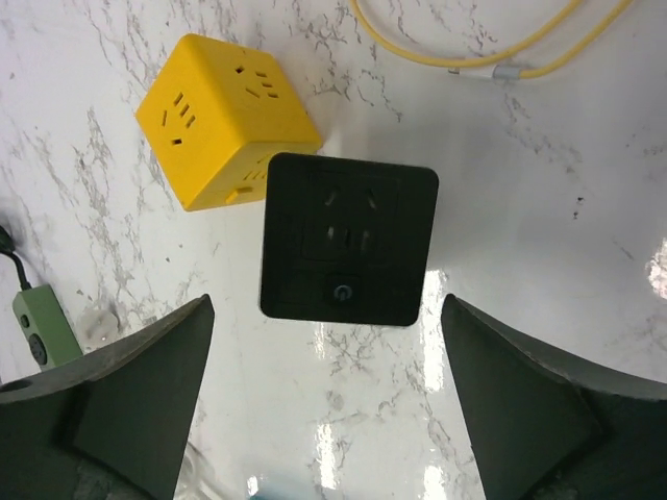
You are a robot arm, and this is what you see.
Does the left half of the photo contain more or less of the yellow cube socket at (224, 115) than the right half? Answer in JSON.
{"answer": "more"}
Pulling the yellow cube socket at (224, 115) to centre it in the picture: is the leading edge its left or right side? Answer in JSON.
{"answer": "right"}
